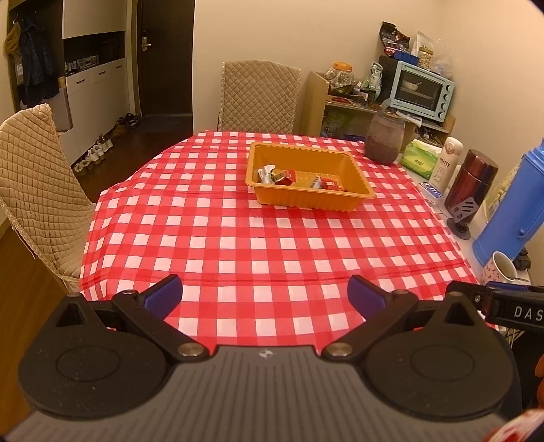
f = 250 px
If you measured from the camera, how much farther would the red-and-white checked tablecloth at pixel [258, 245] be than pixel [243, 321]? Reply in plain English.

11.9cm, approximately.

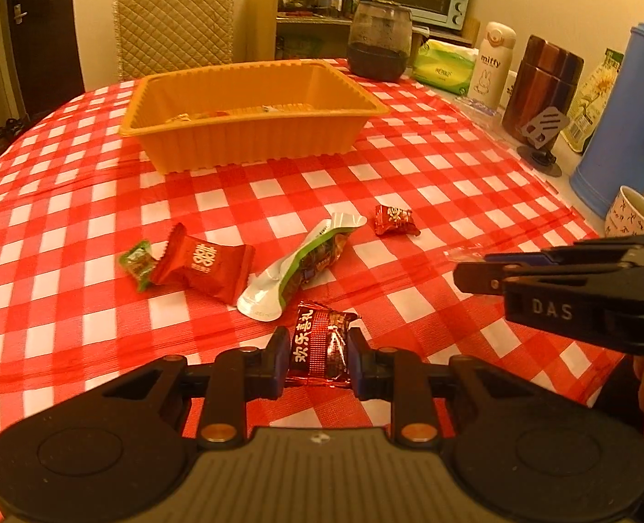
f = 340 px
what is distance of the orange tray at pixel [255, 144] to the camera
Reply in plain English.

That's 32.7cm.

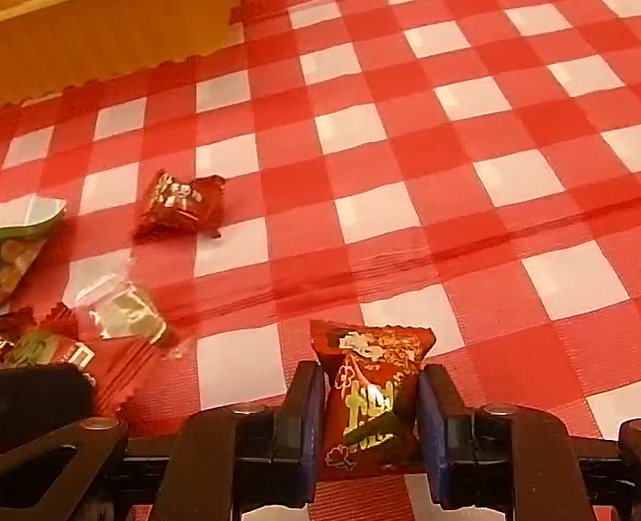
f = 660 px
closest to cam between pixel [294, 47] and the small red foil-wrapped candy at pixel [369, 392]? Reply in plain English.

The small red foil-wrapped candy at pixel [369, 392] is nearer.

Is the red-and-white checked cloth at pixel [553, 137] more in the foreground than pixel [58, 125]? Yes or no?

yes

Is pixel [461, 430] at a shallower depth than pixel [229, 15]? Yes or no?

yes

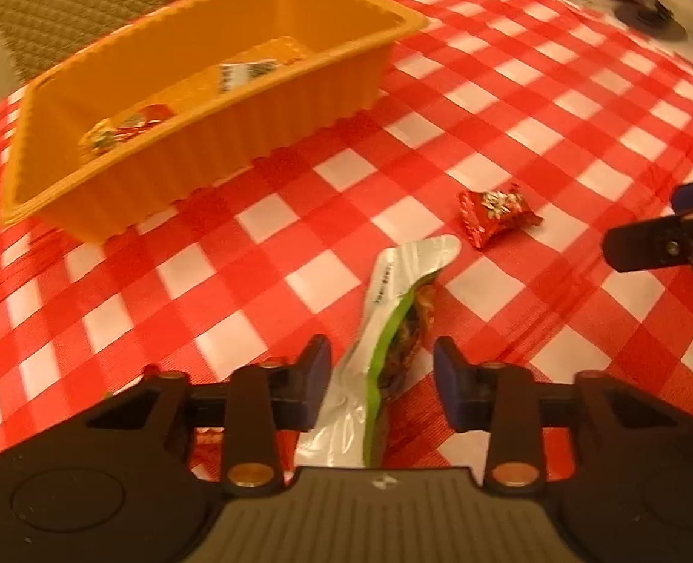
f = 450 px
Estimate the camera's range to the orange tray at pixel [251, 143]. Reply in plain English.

It's 25.9cm away.

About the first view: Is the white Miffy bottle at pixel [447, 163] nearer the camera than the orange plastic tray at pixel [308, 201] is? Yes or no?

no

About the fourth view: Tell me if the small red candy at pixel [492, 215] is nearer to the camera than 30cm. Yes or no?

yes

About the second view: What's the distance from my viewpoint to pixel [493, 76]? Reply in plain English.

It's 51.5cm away.

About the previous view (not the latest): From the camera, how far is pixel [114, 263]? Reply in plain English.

I'd say 25.7cm.

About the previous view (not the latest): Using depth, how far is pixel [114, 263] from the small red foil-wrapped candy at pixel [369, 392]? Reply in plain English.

It's about 15.5cm.

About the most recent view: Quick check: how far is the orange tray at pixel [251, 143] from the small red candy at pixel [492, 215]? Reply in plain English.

~14.7cm

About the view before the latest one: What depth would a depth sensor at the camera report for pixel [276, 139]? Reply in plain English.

The depth is 29.0cm.

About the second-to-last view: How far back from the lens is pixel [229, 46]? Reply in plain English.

Pixel [229, 46] sits about 35.6cm away.

